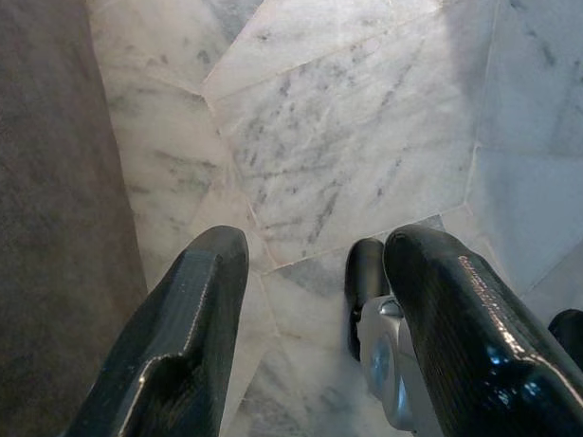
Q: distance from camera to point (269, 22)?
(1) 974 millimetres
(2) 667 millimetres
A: 2
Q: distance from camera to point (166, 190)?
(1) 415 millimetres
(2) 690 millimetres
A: 2
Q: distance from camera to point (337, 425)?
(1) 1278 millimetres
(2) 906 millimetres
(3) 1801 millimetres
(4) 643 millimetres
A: 4
